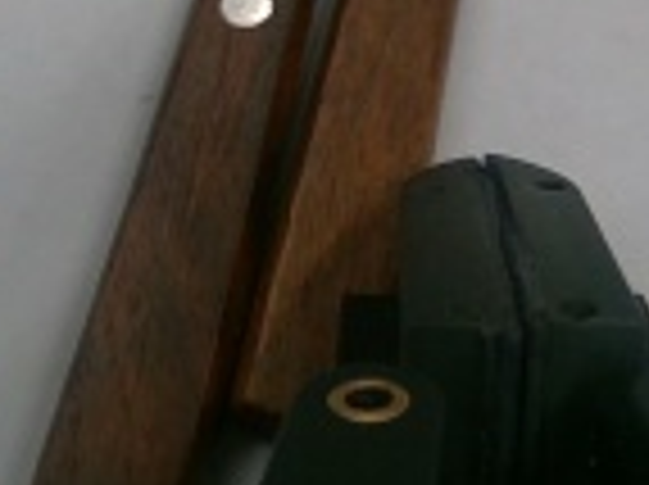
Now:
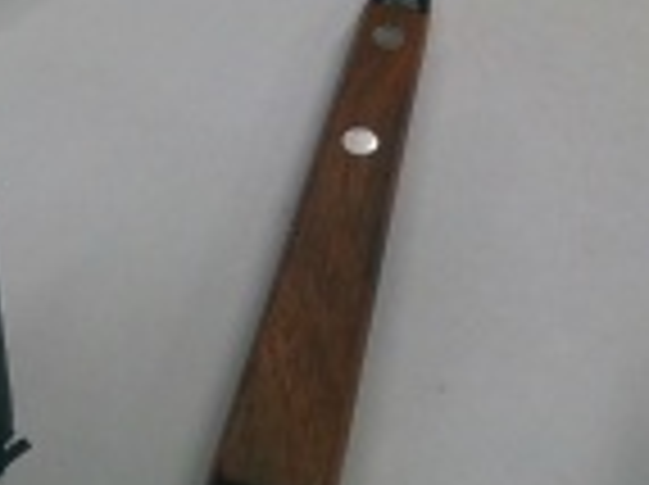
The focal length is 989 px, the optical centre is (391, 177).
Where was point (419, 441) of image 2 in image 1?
hidden
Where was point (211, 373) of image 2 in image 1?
[41, 338]
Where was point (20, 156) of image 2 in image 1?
out of view
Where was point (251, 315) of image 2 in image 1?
[99, 252]
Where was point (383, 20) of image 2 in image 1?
out of view
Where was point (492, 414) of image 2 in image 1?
hidden
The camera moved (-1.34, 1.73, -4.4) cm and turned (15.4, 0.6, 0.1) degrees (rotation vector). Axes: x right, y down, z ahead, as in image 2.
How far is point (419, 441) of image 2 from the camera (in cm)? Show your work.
In image 1: hidden, so can't triangulate
Estimated depth ≈ 14.0 cm
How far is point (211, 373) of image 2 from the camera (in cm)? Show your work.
In image 1: (41, 338)
Lens distortion: small
With the camera's turn undone = (41, 338) rotated by (-15.4, -0.6, -0.1) degrees = (-1, 633)
Shift in y = 633 − 373 = 260 px
Pixels from centre = 633 − 177 = 456 px
Depth = (focal length × move down − pixels from centre × move ahead) / shift = (989 × 1.73 − 456 × (-4.4)) / 260 = (1710.97 − (-2006.4)) / 260 = 3717.37 / 260 = 14.3 cm
